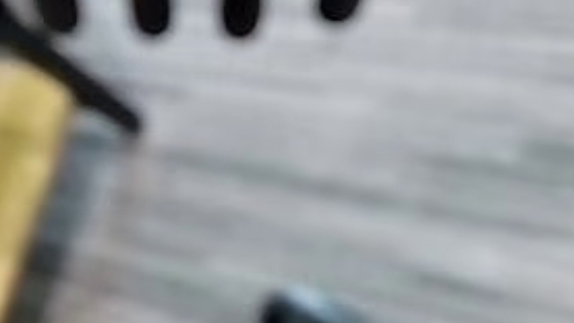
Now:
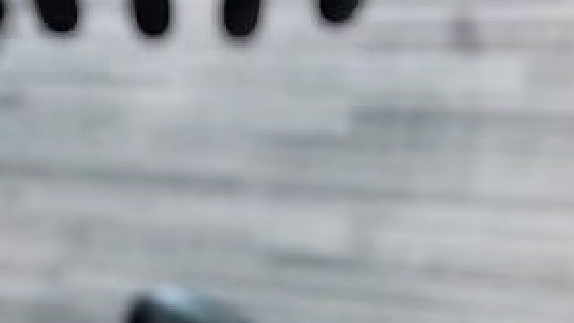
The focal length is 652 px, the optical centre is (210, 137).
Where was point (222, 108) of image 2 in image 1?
[382, 121]
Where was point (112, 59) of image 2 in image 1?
[279, 63]
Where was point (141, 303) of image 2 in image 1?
[276, 299]
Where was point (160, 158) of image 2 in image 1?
[313, 161]
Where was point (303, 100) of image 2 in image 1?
[468, 123]
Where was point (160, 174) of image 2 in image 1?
[312, 177]
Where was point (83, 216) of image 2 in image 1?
[233, 206]
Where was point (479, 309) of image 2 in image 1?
out of view
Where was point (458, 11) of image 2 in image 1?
out of view
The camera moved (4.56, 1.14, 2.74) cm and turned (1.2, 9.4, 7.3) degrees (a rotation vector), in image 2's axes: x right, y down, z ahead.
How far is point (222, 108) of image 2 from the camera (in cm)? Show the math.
In image 1: (382, 121)
Lens distortion: small
Corrected for the turn = (382, 121) rotated by (-1.2, -9.4, -7.3) degrees = (269, 121)
Disparity in x = 269 - 222 = 47 px
Pixels from centre = 269 - 210 = 59 px
Depth = (focal length * move right - pixels from centre * move ahead) / disparity = (652 * 4.56 - 59 * 2.74) / 47 = (2973.12 - 161.66) / 47 = 2811.46 / 47 = 59.8 cm
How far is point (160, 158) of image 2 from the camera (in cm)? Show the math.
In image 1: (313, 161)
Lens distortion: small
Corrected for the turn = (313, 161) rotated by (-1.2, -9.4, -7.3) degrees = (209, 168)
Disparity in x = 209 - 160 = 49 px
Pixels from centre = 209 - 210 = -1 px
Depth = (focal length * move right - pixels from centre * move ahead) / disparity = (652 * 4.56 - (-1) * 2.74) / 49 = (2973.12 - (-2.74)) / 49 = 2975.86 / 49 = 60.7 cm
